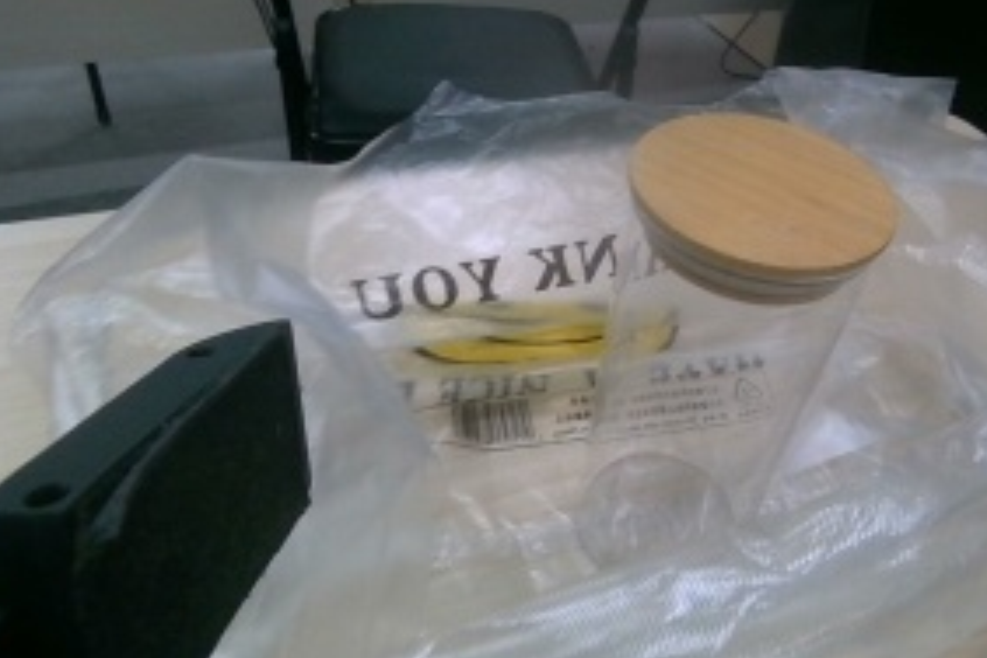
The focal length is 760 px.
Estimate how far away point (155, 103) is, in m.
1.70
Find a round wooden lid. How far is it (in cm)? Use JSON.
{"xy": [761, 201], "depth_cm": 18.6}
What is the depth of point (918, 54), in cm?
140.4
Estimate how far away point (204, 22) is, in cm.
136.4
